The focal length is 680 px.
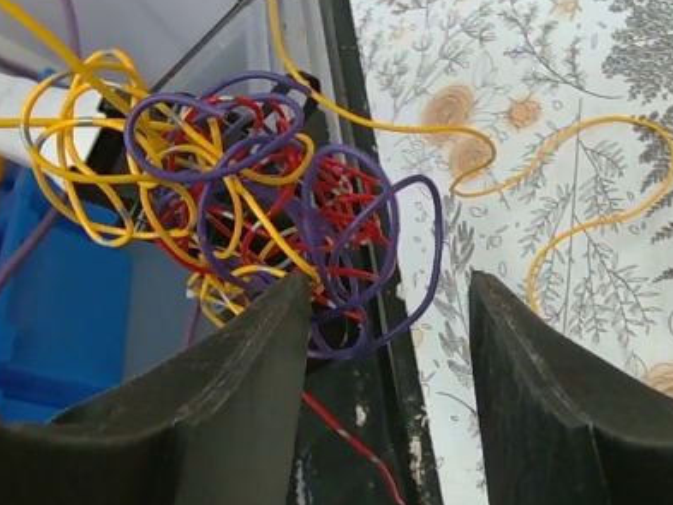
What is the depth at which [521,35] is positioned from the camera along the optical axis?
1.226 ft

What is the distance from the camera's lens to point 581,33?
0.343 meters

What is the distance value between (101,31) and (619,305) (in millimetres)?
588

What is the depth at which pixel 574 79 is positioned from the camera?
13.27 inches

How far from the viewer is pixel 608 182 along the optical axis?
0.995 ft

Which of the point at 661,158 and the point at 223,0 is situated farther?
the point at 223,0

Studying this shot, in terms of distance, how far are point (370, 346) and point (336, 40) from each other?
0.261 meters

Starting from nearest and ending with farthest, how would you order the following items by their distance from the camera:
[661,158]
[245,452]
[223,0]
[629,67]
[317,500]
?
1. [245,452]
2. [661,158]
3. [629,67]
4. [317,500]
5. [223,0]

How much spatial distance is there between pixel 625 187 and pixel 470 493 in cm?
15.5

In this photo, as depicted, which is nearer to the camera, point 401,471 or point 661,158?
point 661,158

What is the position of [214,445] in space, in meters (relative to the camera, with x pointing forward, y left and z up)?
(0.076, 0.013, -0.021)

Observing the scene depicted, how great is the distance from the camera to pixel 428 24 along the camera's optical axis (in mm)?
438

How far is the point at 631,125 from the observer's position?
0.997 feet

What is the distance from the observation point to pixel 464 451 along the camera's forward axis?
314 millimetres

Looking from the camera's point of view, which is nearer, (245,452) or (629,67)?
(245,452)

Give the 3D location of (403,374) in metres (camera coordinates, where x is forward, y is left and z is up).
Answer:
(0.367, -0.037, -0.065)

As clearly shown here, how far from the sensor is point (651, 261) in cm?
27.7

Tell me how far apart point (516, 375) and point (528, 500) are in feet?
0.053

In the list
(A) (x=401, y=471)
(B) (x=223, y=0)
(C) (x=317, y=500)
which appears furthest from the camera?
(B) (x=223, y=0)

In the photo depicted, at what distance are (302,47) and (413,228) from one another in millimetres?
238

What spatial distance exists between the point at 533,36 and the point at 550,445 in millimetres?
338

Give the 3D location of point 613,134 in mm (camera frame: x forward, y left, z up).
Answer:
(310, -133, 57)

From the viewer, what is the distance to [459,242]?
358 millimetres
